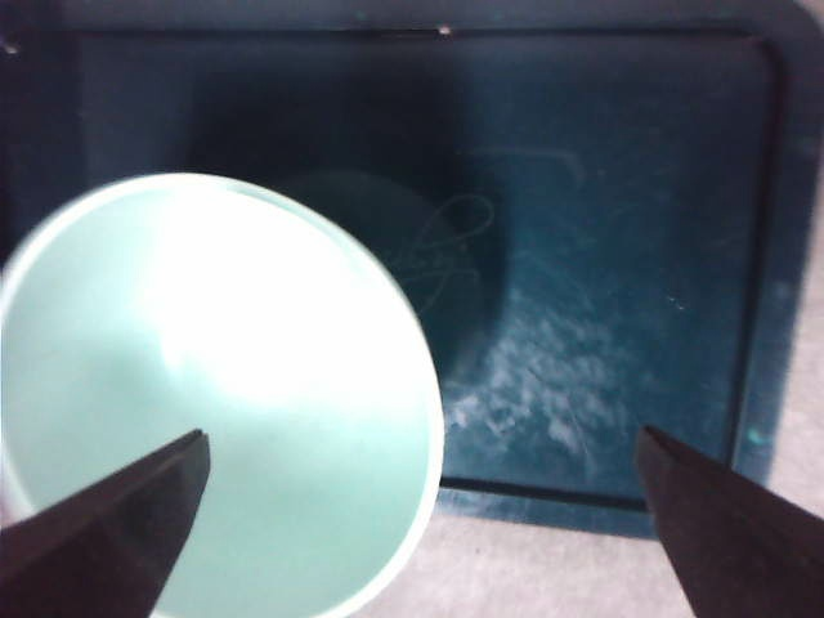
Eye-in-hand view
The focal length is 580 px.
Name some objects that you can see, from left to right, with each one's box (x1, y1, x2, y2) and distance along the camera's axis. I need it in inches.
1. dark blue plastic tray: [0, 1, 824, 534]; 6.8 in
2. light green plate: [1, 174, 443, 618]; 6.9 in

